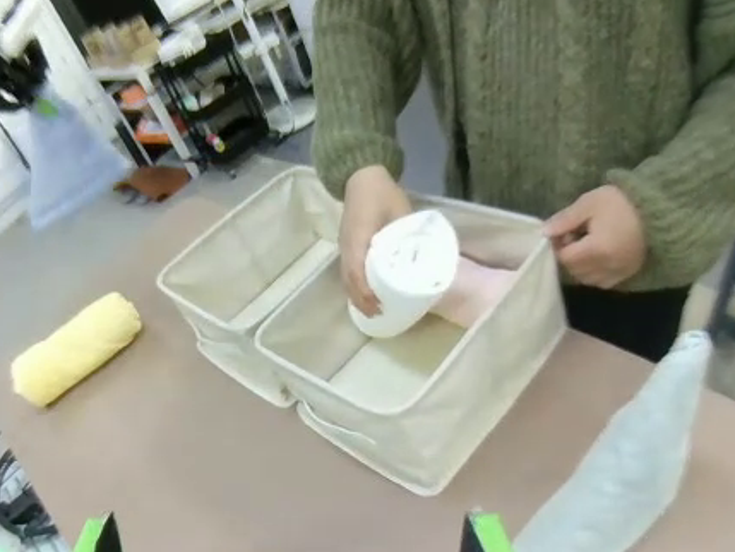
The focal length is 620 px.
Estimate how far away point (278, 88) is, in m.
3.24
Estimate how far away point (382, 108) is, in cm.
64.7
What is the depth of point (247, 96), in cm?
327.0
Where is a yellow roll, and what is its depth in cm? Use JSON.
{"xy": [55, 364], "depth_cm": 93.5}
